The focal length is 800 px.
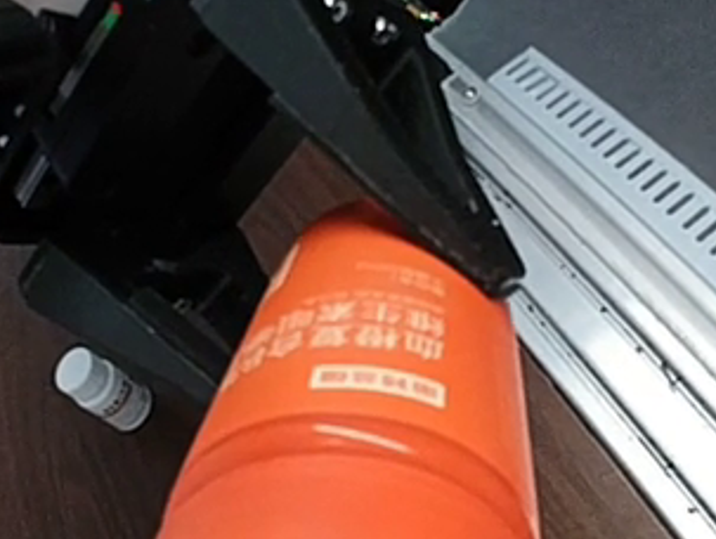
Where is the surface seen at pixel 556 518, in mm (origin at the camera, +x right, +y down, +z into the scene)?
(91, 115, 346)

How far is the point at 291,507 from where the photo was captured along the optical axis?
0.08 m

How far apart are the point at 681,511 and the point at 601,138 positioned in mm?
217

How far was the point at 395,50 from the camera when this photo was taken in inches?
6.78

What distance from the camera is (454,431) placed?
9.9 cm

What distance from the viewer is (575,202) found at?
1.399ft

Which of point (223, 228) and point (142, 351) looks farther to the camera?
point (223, 228)

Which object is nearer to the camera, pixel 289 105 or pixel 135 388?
pixel 289 105

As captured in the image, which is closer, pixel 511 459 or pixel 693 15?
pixel 511 459

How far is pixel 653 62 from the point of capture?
44.9 cm

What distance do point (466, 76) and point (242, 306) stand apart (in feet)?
1.20

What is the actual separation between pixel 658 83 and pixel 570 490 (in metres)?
0.24

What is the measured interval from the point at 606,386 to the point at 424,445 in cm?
29.7

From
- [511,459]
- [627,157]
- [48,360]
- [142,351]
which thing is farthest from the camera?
[48,360]

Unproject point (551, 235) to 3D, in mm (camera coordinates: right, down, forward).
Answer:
(105, -18, 422)

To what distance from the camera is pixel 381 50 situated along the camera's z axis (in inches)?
6.65

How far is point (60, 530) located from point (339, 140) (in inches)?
16.49

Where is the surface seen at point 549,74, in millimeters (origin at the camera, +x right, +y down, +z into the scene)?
(122, -121, 482)

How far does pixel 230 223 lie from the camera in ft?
0.69

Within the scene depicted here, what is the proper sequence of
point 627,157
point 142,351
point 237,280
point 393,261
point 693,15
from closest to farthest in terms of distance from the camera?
point 393,261
point 142,351
point 237,280
point 627,157
point 693,15

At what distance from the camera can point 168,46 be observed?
15.3 cm

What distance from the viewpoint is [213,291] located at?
0.619ft

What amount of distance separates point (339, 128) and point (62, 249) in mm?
70
